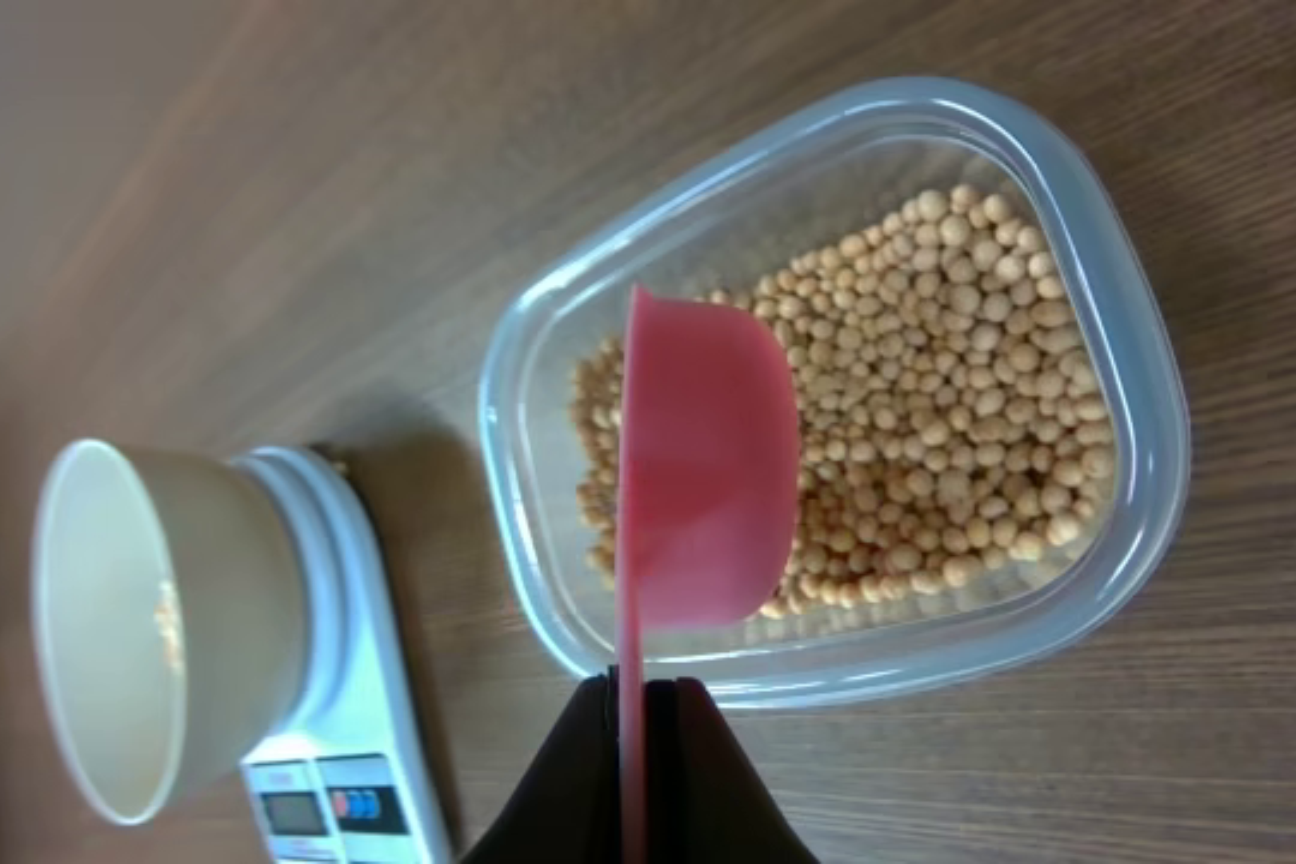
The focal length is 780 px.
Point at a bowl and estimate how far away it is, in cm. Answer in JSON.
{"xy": [116, 637], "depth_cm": 40.1}
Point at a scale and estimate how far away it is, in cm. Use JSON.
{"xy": [334, 776], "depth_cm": 37.7}
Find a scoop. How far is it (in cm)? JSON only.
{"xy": [709, 404], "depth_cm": 14.4}
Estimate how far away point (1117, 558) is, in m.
0.130
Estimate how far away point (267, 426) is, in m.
0.449
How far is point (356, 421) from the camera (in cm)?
39.1
